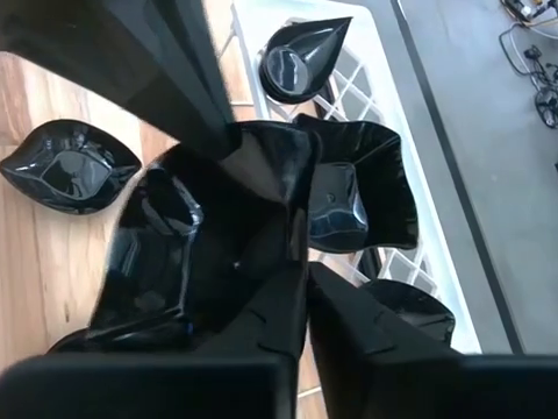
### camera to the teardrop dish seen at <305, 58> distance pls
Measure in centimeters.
The camera is 27.1 centimeters from the teardrop dish seen at <305, 58>.

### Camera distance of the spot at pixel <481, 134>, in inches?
Close to 88.1 inches.

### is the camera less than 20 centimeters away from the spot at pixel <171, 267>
yep

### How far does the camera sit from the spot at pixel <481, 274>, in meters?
I'd say 1.904 meters.

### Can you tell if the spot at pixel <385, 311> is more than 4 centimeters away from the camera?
yep

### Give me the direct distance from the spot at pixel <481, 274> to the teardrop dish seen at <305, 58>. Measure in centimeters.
Somewhere around 195.9 centimeters.

